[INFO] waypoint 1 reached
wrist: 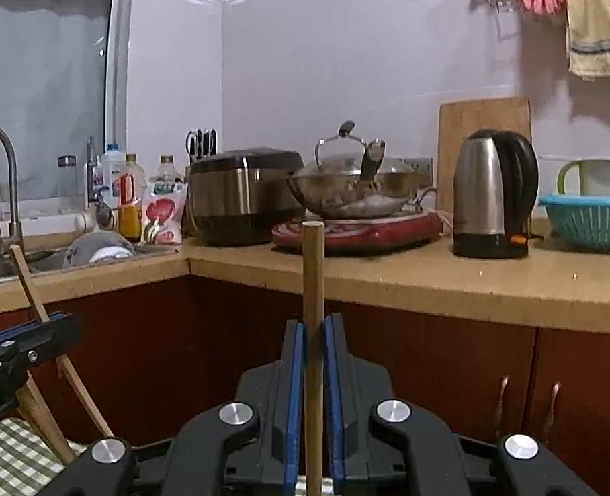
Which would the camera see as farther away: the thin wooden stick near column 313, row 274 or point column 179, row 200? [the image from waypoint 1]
point column 179, row 200

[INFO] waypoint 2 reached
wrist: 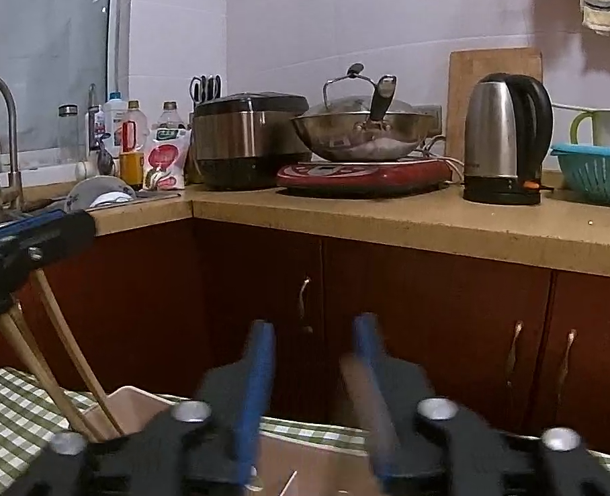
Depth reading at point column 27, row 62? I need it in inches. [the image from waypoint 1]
45.9 inches

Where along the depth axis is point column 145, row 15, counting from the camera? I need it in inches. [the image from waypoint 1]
52.1 inches

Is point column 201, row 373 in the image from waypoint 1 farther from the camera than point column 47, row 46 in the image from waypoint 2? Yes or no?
no

